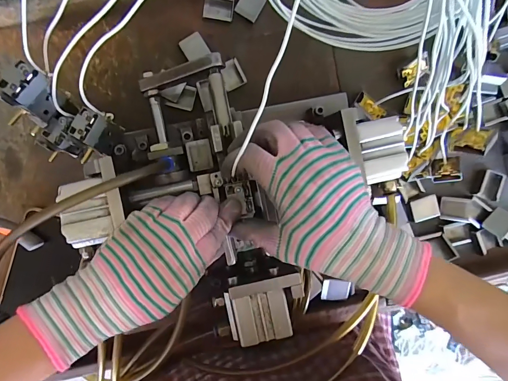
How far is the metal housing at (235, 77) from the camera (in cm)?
36.5
